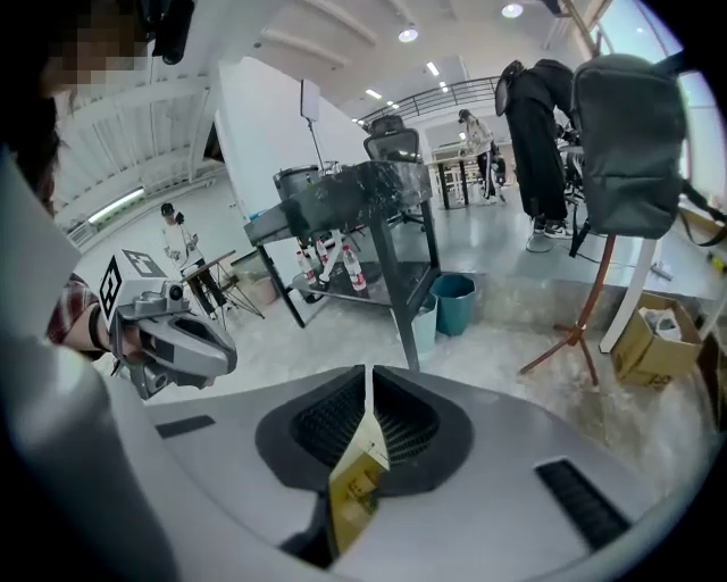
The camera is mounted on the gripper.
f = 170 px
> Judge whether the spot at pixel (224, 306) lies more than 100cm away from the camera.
Yes.
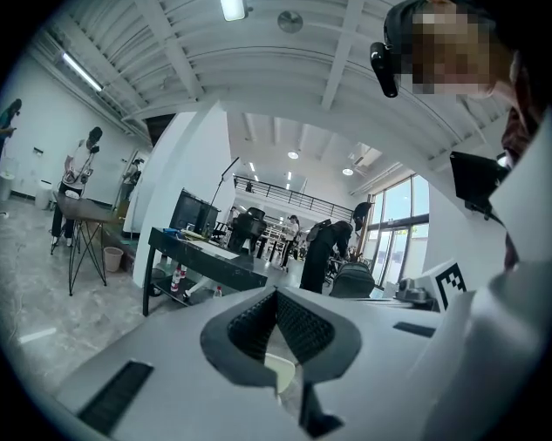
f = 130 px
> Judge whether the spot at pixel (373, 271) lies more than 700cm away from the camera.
No.
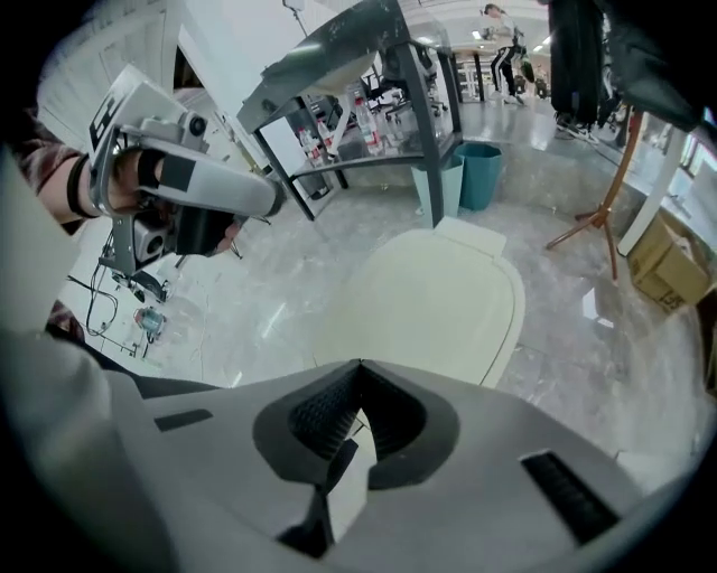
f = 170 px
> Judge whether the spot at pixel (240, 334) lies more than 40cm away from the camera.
Yes.
